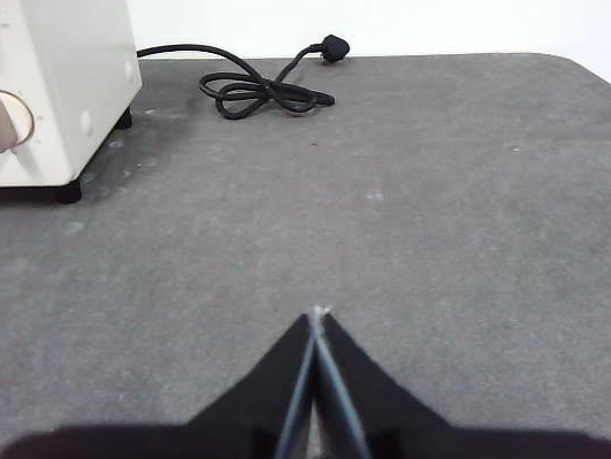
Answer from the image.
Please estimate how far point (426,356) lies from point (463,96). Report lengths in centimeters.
Around 41.4 cm.

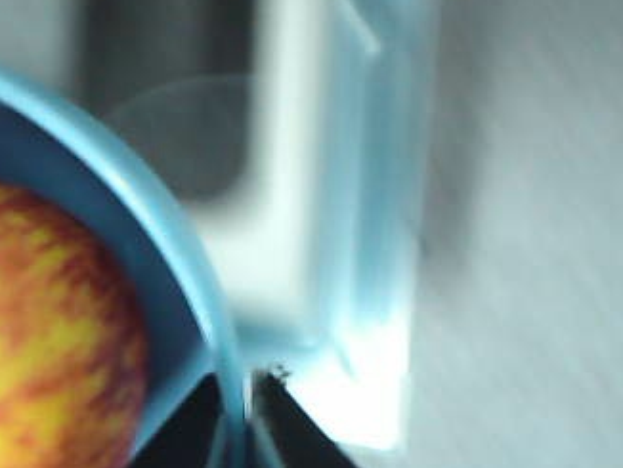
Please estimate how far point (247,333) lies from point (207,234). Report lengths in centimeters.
Around 3.0 cm.

